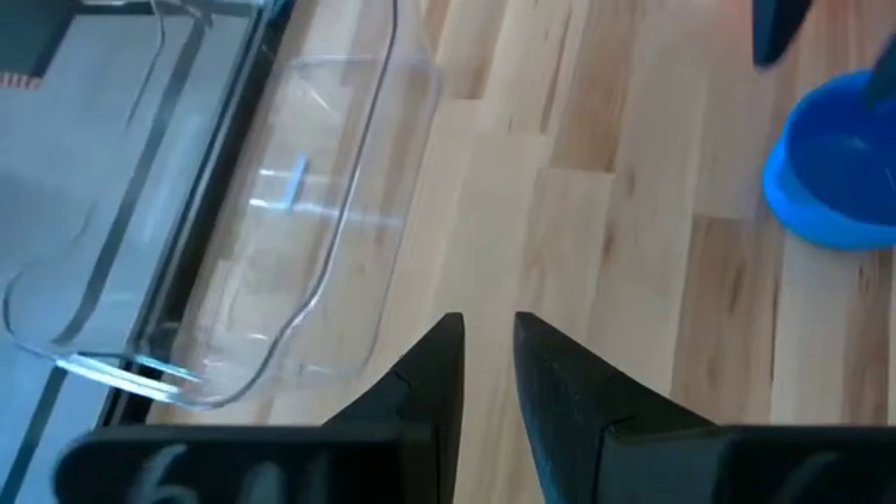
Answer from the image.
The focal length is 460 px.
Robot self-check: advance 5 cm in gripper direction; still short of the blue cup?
yes

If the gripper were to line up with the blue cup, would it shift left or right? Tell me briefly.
Right, as far as I can tell.

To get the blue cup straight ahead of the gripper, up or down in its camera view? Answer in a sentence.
Shift up.

